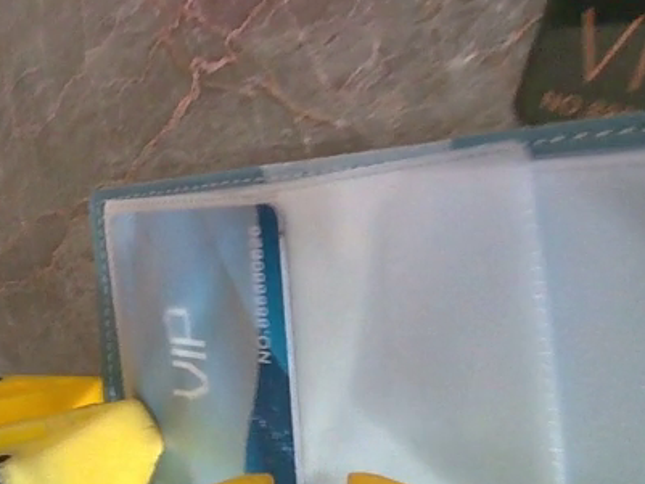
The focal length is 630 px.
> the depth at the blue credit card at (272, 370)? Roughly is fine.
0.12 m
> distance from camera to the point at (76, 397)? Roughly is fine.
0.16 m
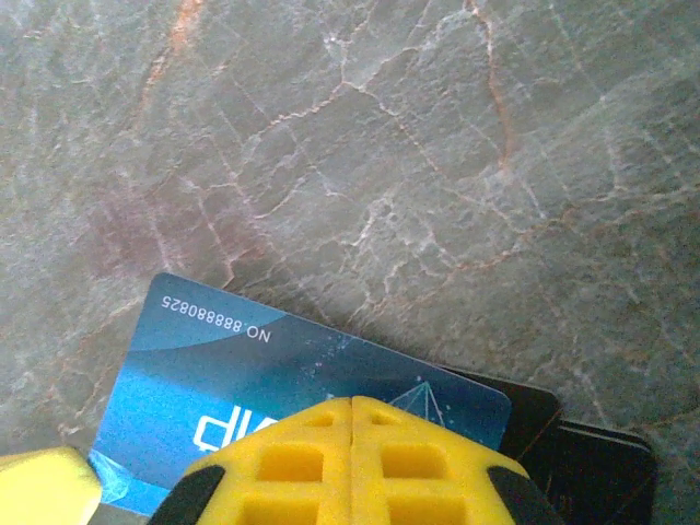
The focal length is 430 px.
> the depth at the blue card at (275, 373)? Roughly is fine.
0.10 m
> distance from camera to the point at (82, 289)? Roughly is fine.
0.15 m
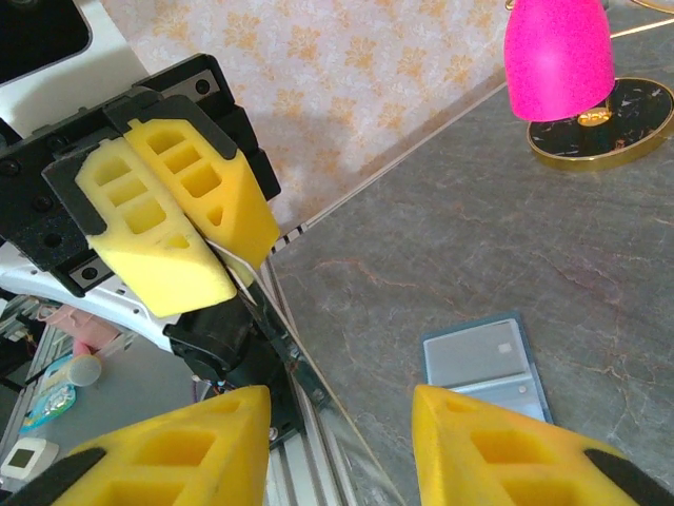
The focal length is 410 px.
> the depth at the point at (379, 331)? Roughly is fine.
0.48 m
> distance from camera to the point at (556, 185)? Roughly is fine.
0.49 m
